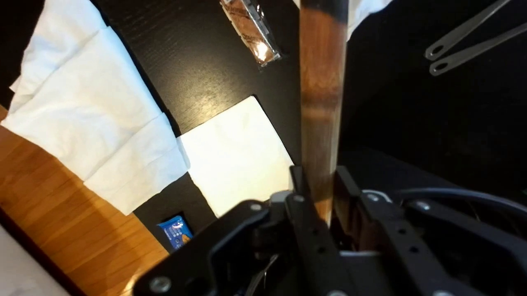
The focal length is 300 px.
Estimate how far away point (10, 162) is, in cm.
143.5
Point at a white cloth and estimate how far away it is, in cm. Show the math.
Pixel: (94, 111)
Endpoints: (30, 40), (146, 200)
Size in pixels = √((146 - 30)² + (200 - 40)²) = 198 px
True size ≈ 29.0 cm
Depth = focal length × true size / size in pixels = 300 × 29.0 / 198 = 43.9 cm
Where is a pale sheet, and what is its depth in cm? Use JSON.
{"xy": [240, 158], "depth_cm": 49.8}
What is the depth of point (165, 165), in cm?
46.9
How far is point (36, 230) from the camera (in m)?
1.562
